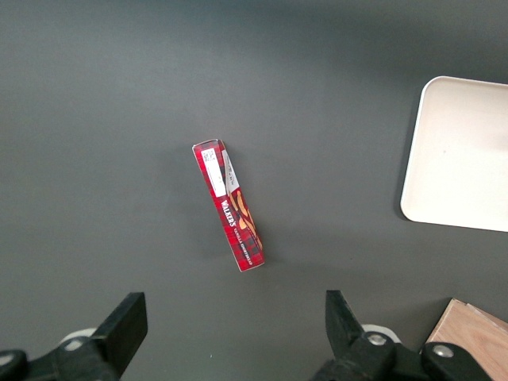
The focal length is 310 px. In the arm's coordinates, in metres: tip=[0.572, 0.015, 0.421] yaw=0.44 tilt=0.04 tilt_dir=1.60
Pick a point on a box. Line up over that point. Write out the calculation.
Box: at (210, 152)
Spot straight below the gripper: (245, 193)
Error right in the picture ~ -0.049 m
Error up in the picture ~ 0.076 m
Picture right, in the arm's axes = (cos(yaw), sin(yaw)) = (cos(0.44), sin(0.44)) = (0.905, 0.426)
Picture up, in the arm's axes = (-sin(yaw), cos(yaw)) = (-0.426, 0.905)
Move = error right * picture right + error up * picture up = -0.049 * (0.905, 0.426) + 0.076 * (-0.426, 0.905) = (-0.077, 0.048) m
Target = tip + move = (0.572, 0.015) + (-0.077, 0.048) = (0.495, 0.063) m
Length of the move = sqrt((-0.077)**2 + 0.048**2) = 0.091 m
Lined up already (within 0.02 m)? 0.091 >= 0.02, so no
